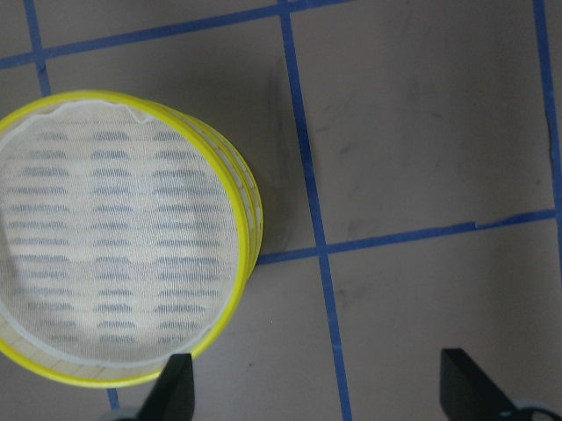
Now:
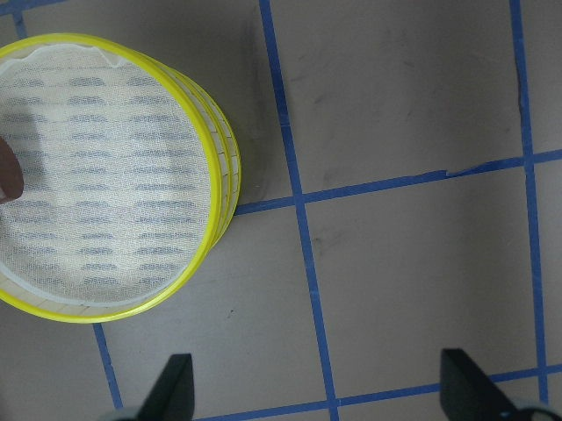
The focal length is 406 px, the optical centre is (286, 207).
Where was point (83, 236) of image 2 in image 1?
[102, 292]
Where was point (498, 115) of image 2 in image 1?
[528, 166]
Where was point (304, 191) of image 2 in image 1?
[328, 242]
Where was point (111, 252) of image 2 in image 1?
[129, 309]
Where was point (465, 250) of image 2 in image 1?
[495, 305]
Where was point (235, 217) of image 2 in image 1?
[256, 267]
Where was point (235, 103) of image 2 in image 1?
[258, 152]
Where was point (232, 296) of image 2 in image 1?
[250, 350]
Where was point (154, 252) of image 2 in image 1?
[176, 310]
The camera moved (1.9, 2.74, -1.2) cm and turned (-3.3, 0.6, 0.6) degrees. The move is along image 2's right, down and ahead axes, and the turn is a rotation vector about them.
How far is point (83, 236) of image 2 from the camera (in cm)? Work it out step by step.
In image 1: (102, 292)
Lens distortion: small
Without the rotation = (102, 292) rotated by (3.3, -0.6, -0.6) degrees = (100, 270)
Shift in y = 270 - 236 = 34 px
Pixels from centre = 270 - 207 = 63 px
Depth = (focal length * move down - pixels from centre * move ahead) / shift = (406 * 2.74 - 63 * (-1.2)) / 34 = (1112.44 - (-75.6)) / 34 = 1188.04 / 34 = 34.9 cm
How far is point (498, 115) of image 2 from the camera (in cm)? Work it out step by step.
In image 1: (528, 166)
Lens distortion: small
Without the rotation = (528, 166) rotated by (3.3, -0.6, -0.6) degrees = (524, 140)
Shift in x = 524 - 498 = 26 px
Pixels from centre = 524 - 286 = 238 px
Depth = (focal length * move right - pixels from centre * move ahead) / shift = (406 * 1.9 - 238 * (-1.2)) / 26 = (771.4 - (-285.6)) / 26 = 1057 / 26 = 40.7 cm
